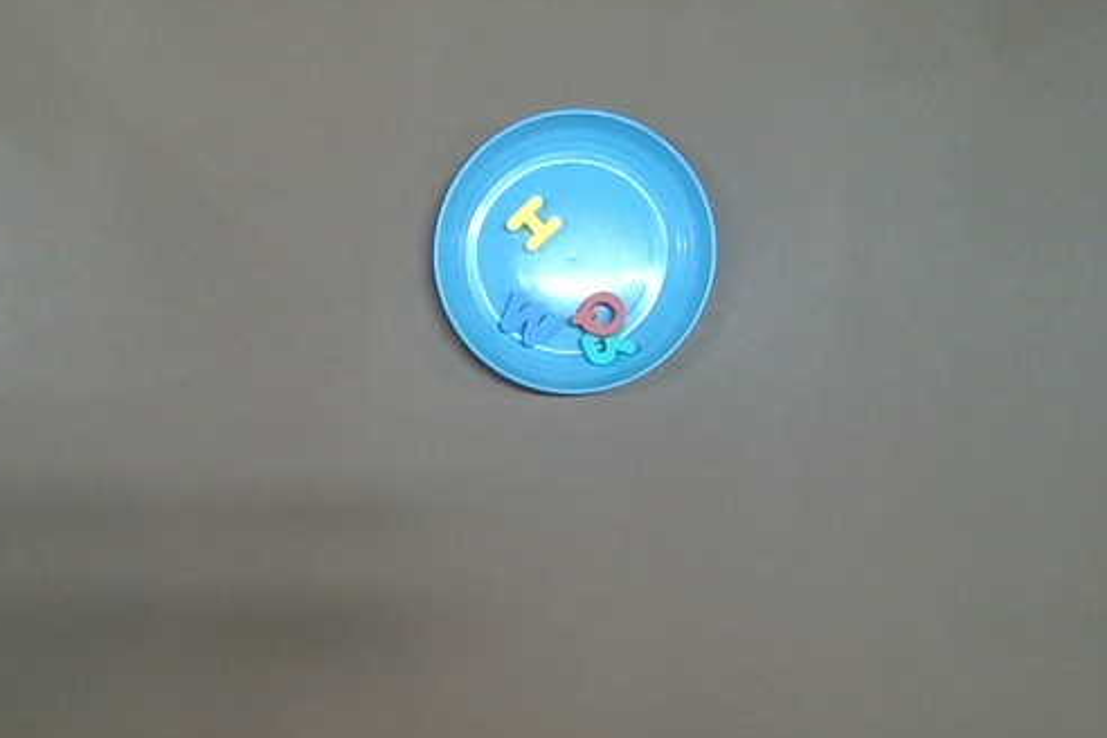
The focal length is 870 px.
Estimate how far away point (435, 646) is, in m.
0.67
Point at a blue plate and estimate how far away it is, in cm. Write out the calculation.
Pixel: (574, 255)
Edge pixels: (574, 111), (574, 392)
Apparent span = 392 - 111 = 281 px
True span ~ 19.6 cm
Distance from the camera = focal length * true span / apparent span = 870 * 19.6 / 281 = 60.7 cm
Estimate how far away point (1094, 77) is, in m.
0.60
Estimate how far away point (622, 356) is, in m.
0.63
